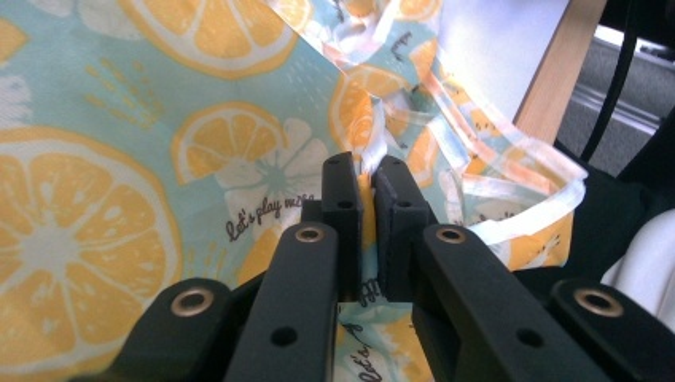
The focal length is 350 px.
what depth is the point at x=510, y=42 at
In cm, please.
27.6 centimetres.
I want to know how far the point at x=674, y=236 is from the point at x=320, y=341. In cm, please.
33.6 centimetres.
When you look at this picture and think about how far things are from the camera, which would you say is nearer, the point at x=674, y=236 or the point at x=344, y=217?
The point at x=344, y=217.
Give me the range from the camera to the point at x=486, y=350. In cm, please.
5.1 centimetres.
What's the distance to the point at x=588, y=328 from the camera position, in cm?
5.5 centimetres.
Now find how far the point at x=344, y=217 is from the point at x=510, y=42. In cm, please.
26.6 centimetres.
Looking at this photo, what's the depth of the point at x=320, y=341, in cm?
5.1 centimetres.
